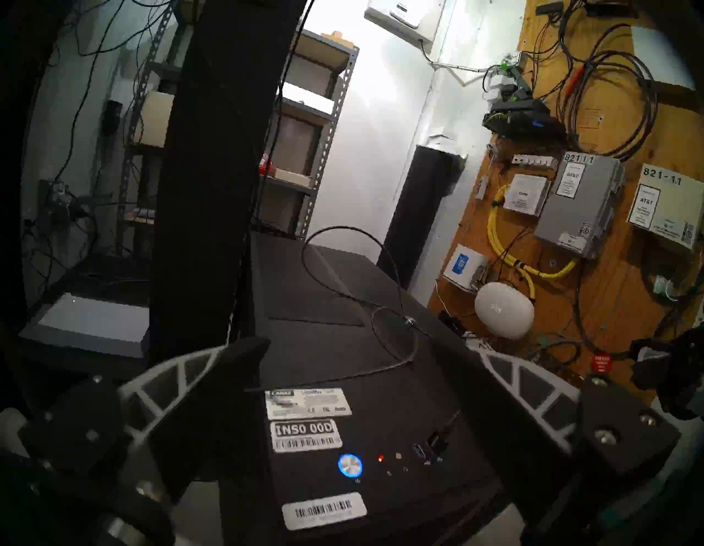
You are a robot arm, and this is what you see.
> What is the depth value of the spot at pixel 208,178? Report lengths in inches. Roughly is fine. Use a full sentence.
Looking through the camera, the spot at pixel 208,178 is about 15 inches away.
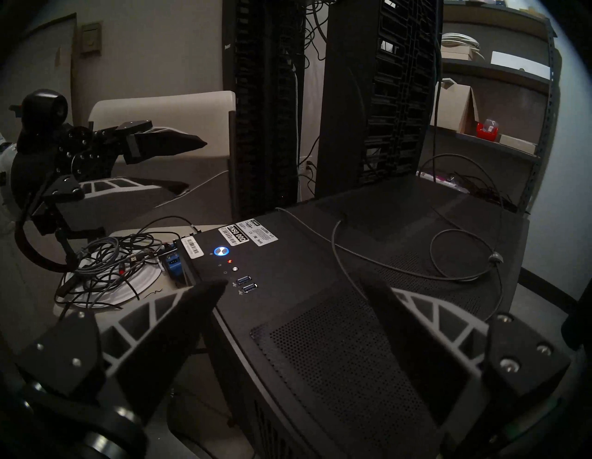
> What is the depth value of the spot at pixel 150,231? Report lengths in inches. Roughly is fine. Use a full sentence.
Looking through the camera, the spot at pixel 150,231 is about 29 inches away.
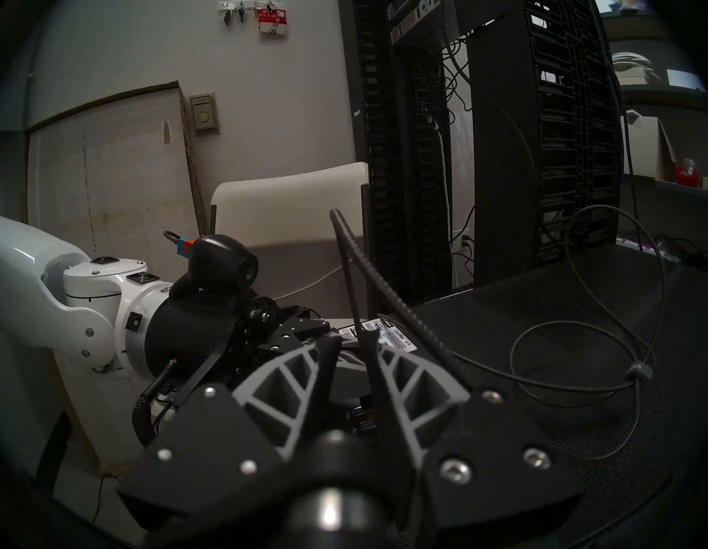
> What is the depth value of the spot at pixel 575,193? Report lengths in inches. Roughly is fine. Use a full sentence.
Looking through the camera, the spot at pixel 575,193 is about 16 inches away.
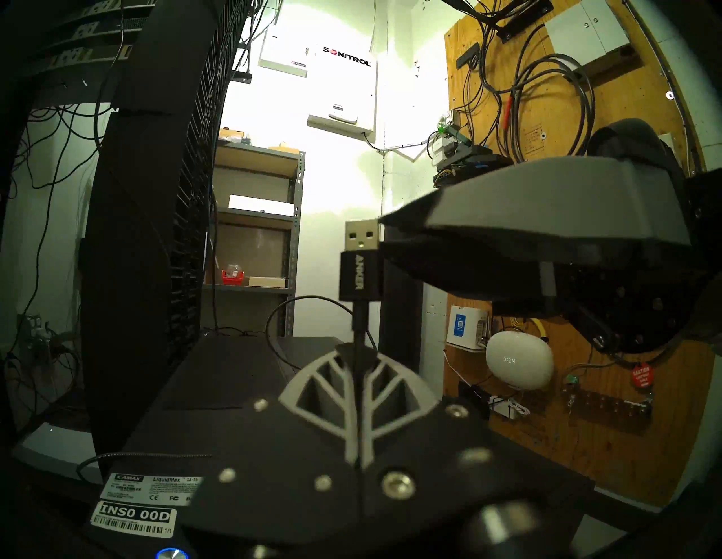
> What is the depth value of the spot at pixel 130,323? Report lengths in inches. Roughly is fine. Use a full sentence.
Looking through the camera, the spot at pixel 130,323 is about 14 inches away.
